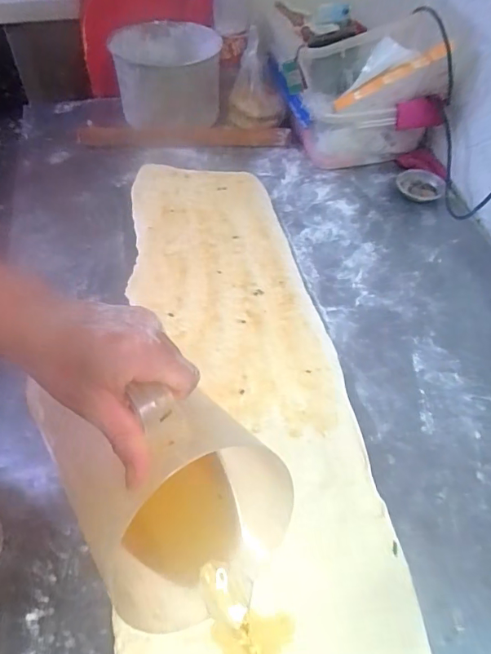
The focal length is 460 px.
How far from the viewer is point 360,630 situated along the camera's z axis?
43.3 cm

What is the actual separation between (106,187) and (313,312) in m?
0.466

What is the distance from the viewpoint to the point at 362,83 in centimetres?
73.6

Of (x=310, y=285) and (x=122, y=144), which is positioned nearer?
(x=310, y=285)

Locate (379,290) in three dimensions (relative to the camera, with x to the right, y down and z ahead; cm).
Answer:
(20.2, -5.5, 69.8)

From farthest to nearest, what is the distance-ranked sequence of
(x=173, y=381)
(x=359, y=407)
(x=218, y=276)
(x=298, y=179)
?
(x=298, y=179)
(x=218, y=276)
(x=359, y=407)
(x=173, y=381)

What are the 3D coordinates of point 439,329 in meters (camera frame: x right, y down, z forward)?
(0.273, 0.003, 0.652)

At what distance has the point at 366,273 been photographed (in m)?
0.720

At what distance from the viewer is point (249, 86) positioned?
0.906 meters

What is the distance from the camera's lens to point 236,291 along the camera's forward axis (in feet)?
2.254

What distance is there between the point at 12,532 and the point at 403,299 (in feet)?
1.903

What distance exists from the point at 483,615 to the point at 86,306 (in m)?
0.460

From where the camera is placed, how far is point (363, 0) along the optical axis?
35.61 inches

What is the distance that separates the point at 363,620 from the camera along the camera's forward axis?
17.20 inches

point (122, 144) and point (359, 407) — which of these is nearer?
point (359, 407)

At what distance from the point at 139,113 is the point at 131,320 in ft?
2.646

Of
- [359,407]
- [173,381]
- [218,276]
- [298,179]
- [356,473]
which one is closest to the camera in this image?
[173,381]

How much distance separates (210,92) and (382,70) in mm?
333

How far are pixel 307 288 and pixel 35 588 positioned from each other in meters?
0.502

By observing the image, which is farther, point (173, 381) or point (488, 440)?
point (488, 440)

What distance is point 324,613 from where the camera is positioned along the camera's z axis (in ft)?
1.456

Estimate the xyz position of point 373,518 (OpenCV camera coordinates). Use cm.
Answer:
(13.3, 20.0, 48.3)

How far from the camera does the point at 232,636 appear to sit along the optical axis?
1.372 ft
